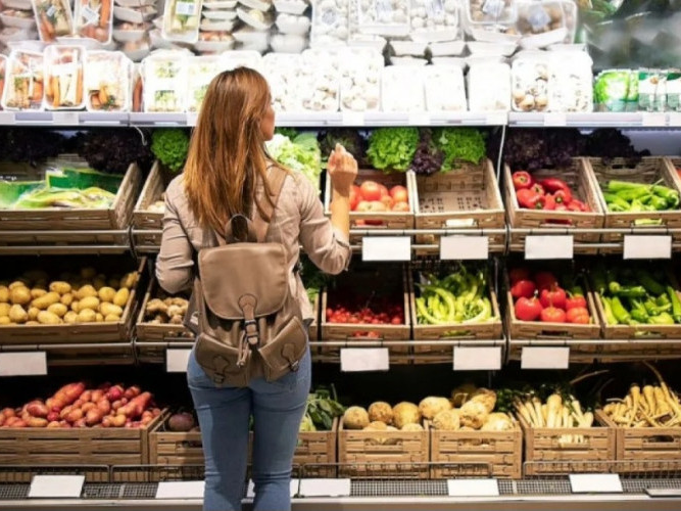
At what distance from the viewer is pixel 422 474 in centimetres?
351

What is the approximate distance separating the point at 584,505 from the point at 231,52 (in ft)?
8.25

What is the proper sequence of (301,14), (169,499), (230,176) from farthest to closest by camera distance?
(301,14)
(169,499)
(230,176)

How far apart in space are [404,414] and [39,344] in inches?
63.5

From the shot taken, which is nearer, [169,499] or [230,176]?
[230,176]

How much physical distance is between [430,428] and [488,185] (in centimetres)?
114

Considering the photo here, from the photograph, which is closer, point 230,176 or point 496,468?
point 230,176

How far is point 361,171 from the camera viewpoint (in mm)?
4013

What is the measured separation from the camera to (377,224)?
11.7ft

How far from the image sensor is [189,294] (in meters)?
3.80

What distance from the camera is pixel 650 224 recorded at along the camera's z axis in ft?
11.7

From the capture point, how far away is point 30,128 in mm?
3897

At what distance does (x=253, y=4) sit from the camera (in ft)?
13.1

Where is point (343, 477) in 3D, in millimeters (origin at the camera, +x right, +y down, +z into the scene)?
(13, 933, 3502)

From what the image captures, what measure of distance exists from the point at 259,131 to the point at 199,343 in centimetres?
65

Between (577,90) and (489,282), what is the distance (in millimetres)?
954

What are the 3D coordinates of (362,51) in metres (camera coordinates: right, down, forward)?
(0.10, -0.95, 3.89)

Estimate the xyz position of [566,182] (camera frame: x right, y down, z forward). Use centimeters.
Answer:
(107, -35, 398)

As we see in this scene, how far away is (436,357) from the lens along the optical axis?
3.62 metres

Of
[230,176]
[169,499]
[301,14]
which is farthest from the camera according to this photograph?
[301,14]

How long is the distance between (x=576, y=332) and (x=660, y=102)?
1.11 m

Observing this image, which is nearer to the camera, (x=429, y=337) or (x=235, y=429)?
(x=235, y=429)

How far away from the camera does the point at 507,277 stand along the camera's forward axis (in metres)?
3.88
